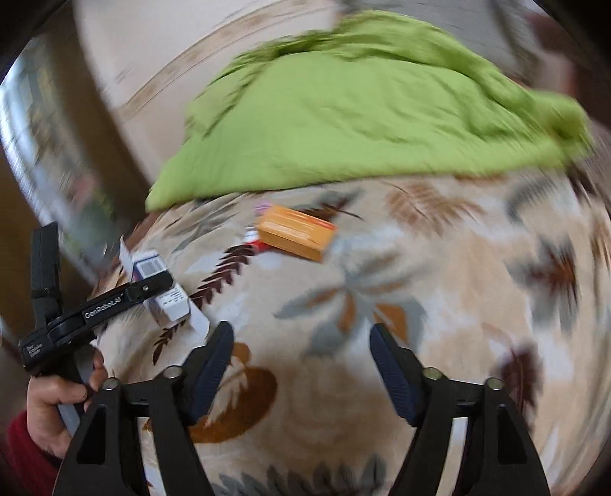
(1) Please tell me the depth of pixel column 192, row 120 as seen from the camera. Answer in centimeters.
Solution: 56.2 cm
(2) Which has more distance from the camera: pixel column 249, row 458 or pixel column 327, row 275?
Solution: pixel column 327, row 275
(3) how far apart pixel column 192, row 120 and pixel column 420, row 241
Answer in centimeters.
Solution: 69.9 cm
